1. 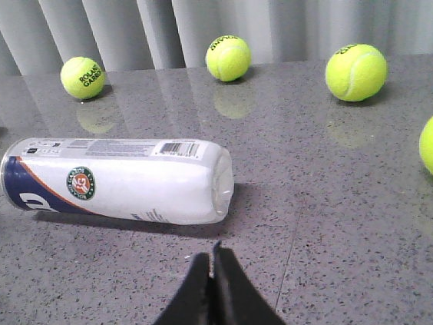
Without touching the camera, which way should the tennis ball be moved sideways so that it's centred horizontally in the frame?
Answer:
Left.
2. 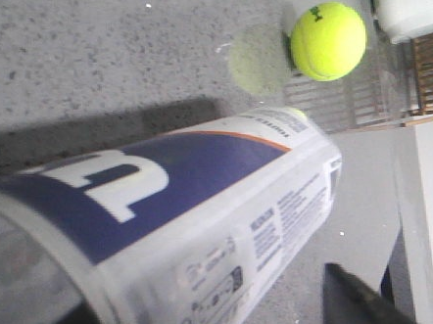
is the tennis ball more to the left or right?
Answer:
Right.
